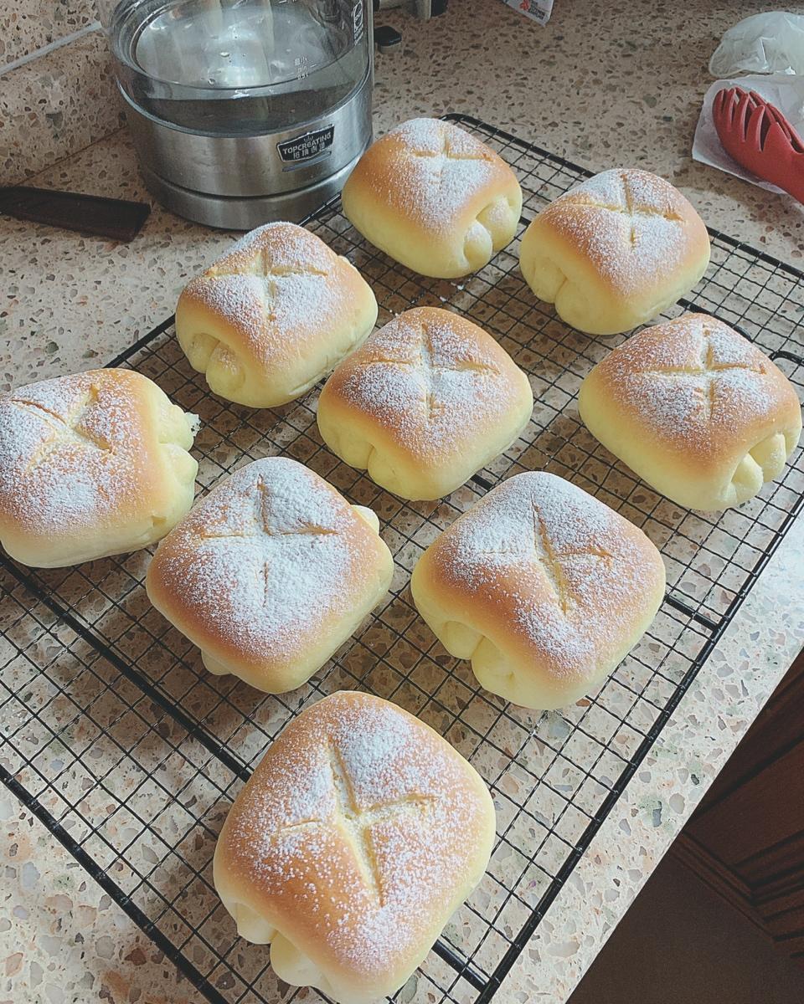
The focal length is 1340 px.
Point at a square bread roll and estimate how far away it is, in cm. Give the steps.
Location: (538, 591)
Edges: (412, 591), (663, 588)
Apparent size = sqrt((663 - 412)^2 + (591 - 588)^2) = 251 px
Physical size: about 9.3 cm
Distance = focal length * physical size / apparent size = 1340 * 9.3 / 251 = 49.6 cm
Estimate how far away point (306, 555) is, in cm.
49.9
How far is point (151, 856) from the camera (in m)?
0.469
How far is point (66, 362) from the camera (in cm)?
60.6
